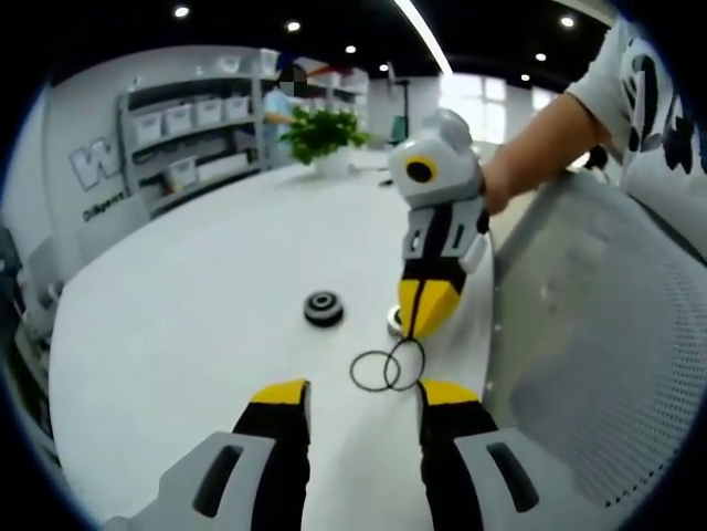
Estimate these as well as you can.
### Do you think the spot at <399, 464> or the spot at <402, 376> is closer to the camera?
The nearer one is the spot at <399, 464>.

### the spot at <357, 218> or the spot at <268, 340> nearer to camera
Pretty sure it's the spot at <268, 340>.

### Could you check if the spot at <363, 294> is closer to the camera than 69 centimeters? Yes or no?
Yes.

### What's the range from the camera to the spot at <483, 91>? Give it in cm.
Depth: 319 centimeters.

